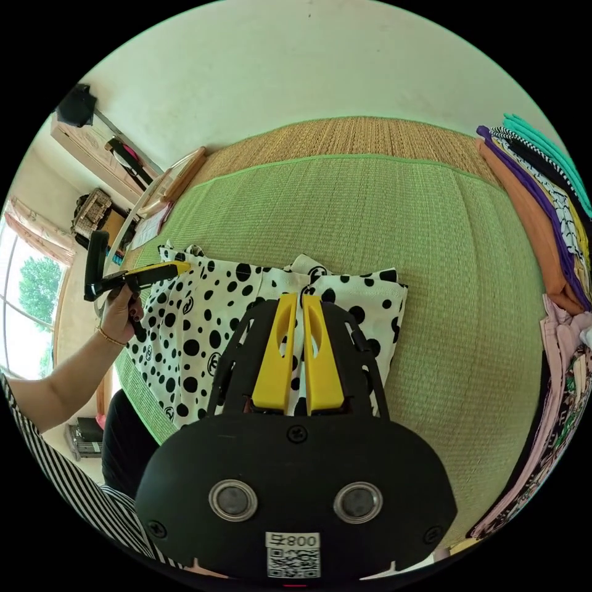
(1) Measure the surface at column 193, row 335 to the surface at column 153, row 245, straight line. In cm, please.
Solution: 53.5 centimeters
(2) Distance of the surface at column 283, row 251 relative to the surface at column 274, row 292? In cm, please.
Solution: 8.5 centimeters
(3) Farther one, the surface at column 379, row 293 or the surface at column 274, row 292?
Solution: the surface at column 274, row 292
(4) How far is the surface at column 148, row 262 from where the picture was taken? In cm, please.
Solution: 49.9 centimeters
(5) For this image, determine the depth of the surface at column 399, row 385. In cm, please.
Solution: 17.2 centimeters
